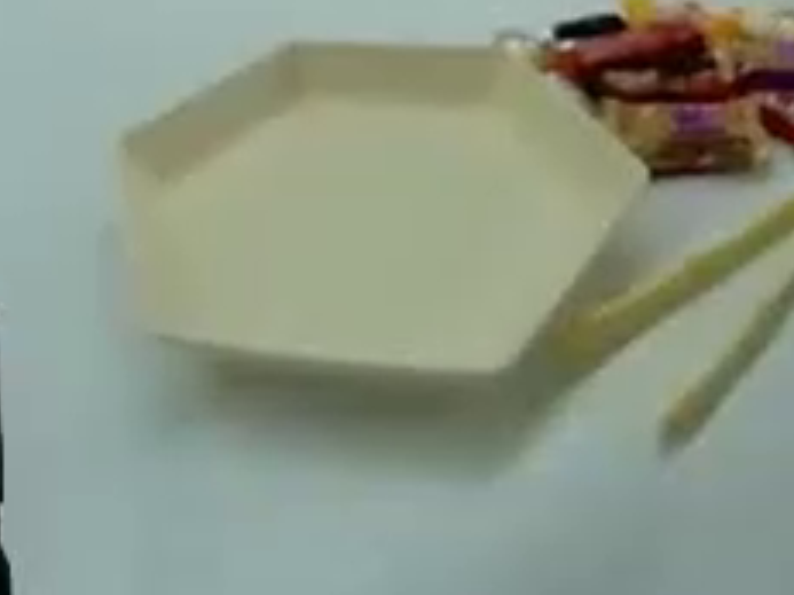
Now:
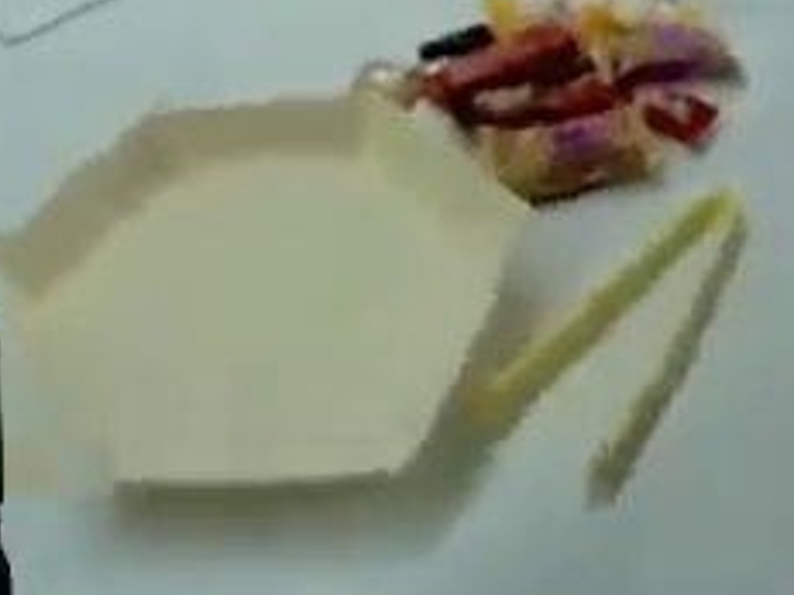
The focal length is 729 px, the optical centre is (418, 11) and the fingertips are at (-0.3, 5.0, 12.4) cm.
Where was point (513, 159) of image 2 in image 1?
[634, 129]
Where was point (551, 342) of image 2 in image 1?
[647, 296]
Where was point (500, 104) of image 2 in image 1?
[627, 84]
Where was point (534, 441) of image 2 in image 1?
[615, 388]
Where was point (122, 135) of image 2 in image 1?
[263, 56]
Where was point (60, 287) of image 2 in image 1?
[187, 179]
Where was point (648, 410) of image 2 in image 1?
[727, 376]
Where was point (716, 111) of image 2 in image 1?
out of view
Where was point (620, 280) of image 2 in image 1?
[717, 254]
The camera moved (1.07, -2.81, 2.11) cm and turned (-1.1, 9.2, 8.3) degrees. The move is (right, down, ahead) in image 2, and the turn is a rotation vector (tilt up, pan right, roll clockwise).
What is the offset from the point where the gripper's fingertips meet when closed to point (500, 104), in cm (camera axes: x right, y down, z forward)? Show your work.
Same point in image 1: (627, 84)
Lens distortion: small
Without the rotation = (627, 84) rotated by (1.1, -9.2, -8.3) degrees = (512, 46)
Disparity in y = 46 - 104 = -58 px
Pixels from centre = 46 - 11 = 35 px
Depth = (focal length * move down - pixels from centre * move ahead) / disparity = (729 * (-2.81) - 35 * 2.11) / (-58) = (-2048.49 - 73.85) / (-58) = -2122.34 / (-58) = 36.6 cm
Right of the camera = (x - centre x) * depth / focal length = (500 - 418) * 36.6 / 729 = 4.1 cm
Down from the camera = (y - centre y) * depth / focal length = (104 - 11) * 36.6 / 729 = 4.7 cm
Offset = (right, down, depth) - fingertips = (4.1, 4.7, 36.6) - (-0.3, 5.0, 12.4) = (4.4, -0.3, 24.2) cm
Between the fingers? no
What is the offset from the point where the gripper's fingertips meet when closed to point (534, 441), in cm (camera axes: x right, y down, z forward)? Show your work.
Same point in image 1: (615, 388)
Lens distortion: too large to triangulate
Depth ≈ 21.2 cm
Right of the camera ≈ 3.9 cm
Down from the camera ≈ 14.5 cm
Offset = (right, down, depth) - fingertips = (3.9, 14.5, 21.2) - (-0.3, 5.0, 12.4) = (4.2, 9.5, 8.8) cm
Between the fingers? no
